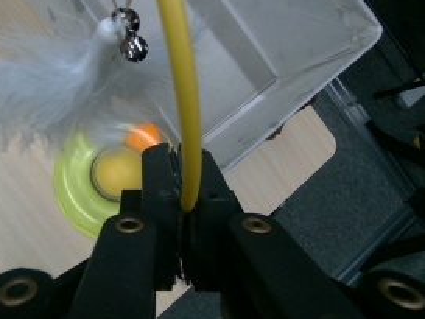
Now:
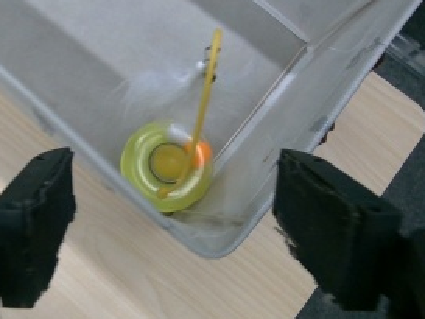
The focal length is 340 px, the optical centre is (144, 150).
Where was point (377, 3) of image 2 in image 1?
[321, 67]
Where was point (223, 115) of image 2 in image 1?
[211, 111]
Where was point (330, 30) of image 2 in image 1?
[292, 73]
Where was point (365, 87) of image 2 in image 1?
[304, 117]
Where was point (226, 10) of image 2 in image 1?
[230, 39]
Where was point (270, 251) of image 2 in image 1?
hidden
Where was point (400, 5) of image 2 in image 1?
[328, 74]
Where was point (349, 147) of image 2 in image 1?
[285, 153]
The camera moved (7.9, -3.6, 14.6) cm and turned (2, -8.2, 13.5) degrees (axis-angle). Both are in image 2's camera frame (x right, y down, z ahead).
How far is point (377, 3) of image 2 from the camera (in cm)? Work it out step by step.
Match in image 1: (321, 67)
Lens distortion: small
Corrected for the turn = (321, 67) rotated by (-2, 8.2, -13.5) degrees = (360, 25)
Parallax in y = 25 - 3 = 22 px
Pixels from centre = 25 - 150 = -125 px
Depth = (focal length * move down - pixels from centre * move ahead) / parallax = (340 * (-3.6) - (-125) * 14.6) / 22 = (-1224 - (-1825)) / 22 = 601 / 22 = 27.3 cm
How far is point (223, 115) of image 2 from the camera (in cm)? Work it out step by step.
Match in image 1: (211, 111)
Lens distortion: small
Corrected for the turn = (211, 111) rotated by (-2, 8.2, -13.5) degrees = (252, 101)
Parallax in x = 252 - 223 = 29 px
Pixels from centre = 252 - 144 = 108 px
Depth = (focal length * move right - pixels from centre * move ahead) / parallax = (340 * 7.9 - 108 * 14.6) / 29 = (2686 - 1576.8) / 29 = 1109.2 / 29 = 38.2 cm
